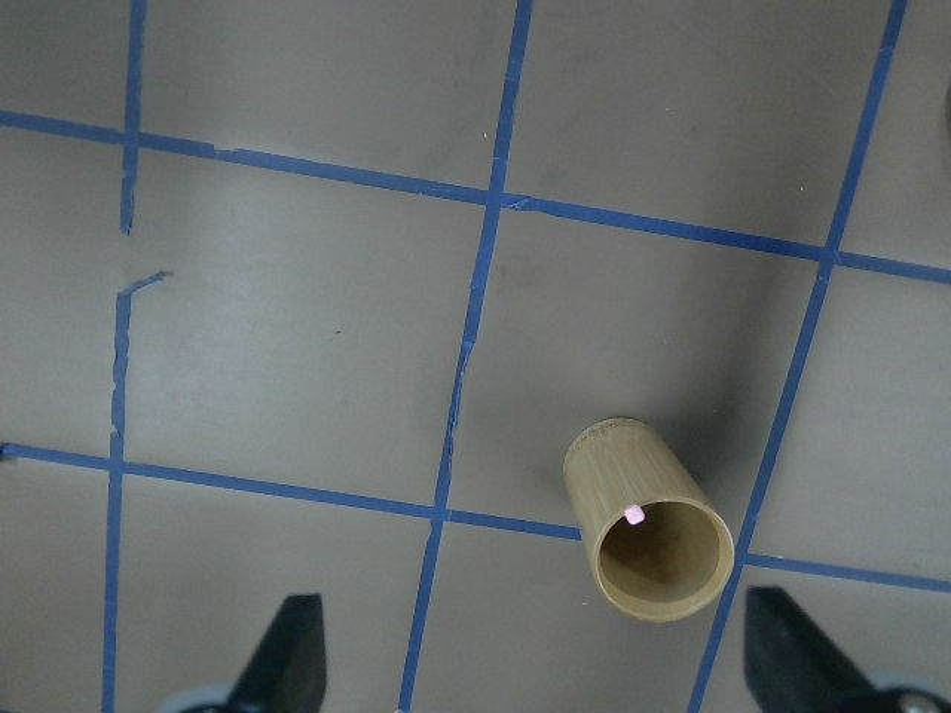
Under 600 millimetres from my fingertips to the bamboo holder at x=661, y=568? yep
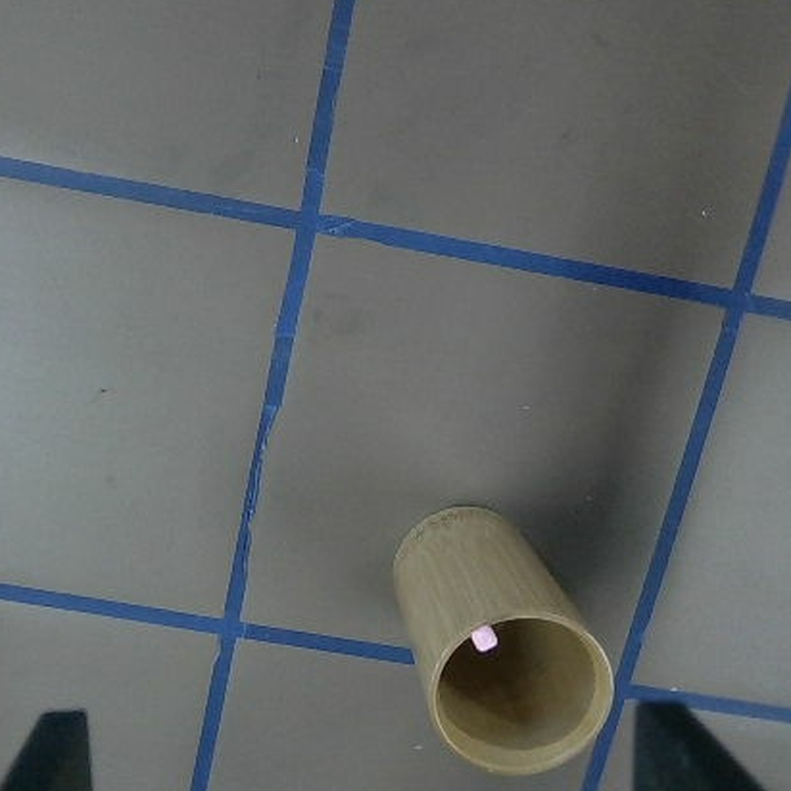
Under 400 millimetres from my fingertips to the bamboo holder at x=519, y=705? yep
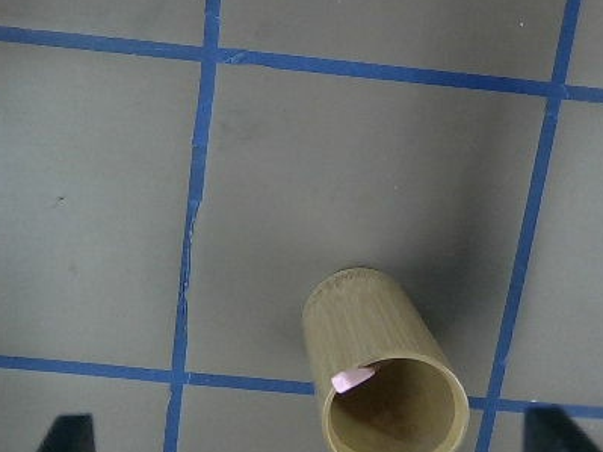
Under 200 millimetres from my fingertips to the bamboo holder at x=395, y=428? nope
